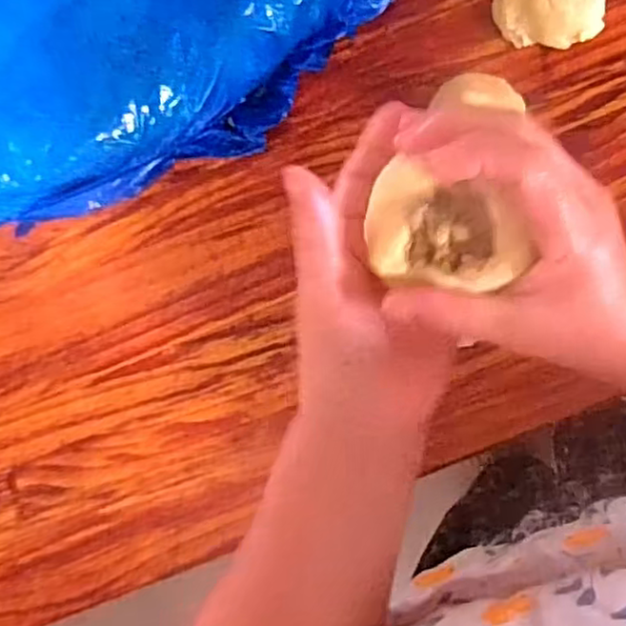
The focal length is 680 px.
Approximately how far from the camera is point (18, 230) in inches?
24.92

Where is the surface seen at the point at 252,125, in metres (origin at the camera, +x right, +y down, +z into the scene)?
(-0.047, -0.159, 0.573)

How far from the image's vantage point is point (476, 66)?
0.533 metres

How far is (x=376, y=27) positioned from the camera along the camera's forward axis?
557 millimetres

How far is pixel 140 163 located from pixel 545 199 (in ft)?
1.357

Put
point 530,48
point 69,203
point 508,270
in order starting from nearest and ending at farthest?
point 508,270 → point 530,48 → point 69,203

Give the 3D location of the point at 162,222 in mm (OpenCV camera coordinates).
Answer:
(-120, -80, 602)

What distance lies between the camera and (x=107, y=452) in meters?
0.610

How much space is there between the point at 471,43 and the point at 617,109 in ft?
0.439

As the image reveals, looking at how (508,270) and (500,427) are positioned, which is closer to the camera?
(508,270)

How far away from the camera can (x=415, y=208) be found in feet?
0.918

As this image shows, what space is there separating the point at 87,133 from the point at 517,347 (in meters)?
0.400

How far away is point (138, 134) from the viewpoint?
556 millimetres

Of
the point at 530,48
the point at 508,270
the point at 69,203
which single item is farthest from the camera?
the point at 69,203

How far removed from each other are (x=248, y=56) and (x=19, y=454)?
375mm

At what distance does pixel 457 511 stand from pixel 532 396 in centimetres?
37.0

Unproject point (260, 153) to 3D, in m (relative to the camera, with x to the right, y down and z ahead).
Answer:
(-0.039, -0.135, 0.572)

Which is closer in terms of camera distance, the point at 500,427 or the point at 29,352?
the point at 500,427

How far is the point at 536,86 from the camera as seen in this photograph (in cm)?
51.2

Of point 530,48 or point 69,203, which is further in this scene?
point 69,203

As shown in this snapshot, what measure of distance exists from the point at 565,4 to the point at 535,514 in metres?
0.387

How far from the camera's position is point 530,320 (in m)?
0.277

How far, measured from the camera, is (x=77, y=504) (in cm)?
61.7
